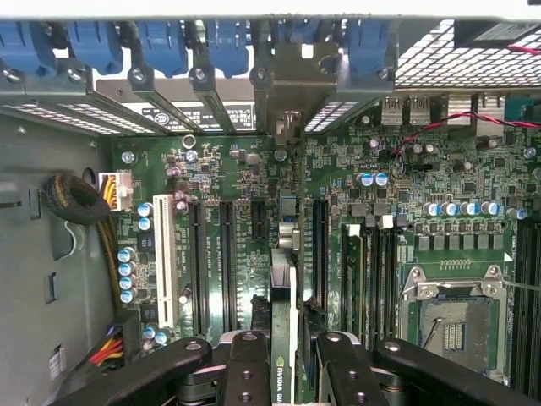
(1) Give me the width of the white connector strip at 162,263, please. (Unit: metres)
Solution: 0.013 metres
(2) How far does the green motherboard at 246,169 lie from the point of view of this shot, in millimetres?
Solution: 220 millimetres
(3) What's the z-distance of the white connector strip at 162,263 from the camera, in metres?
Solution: 0.213 metres
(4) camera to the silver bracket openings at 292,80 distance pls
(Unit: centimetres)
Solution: 11.2 centimetres
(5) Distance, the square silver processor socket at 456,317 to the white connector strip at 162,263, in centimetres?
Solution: 20.5 centimetres
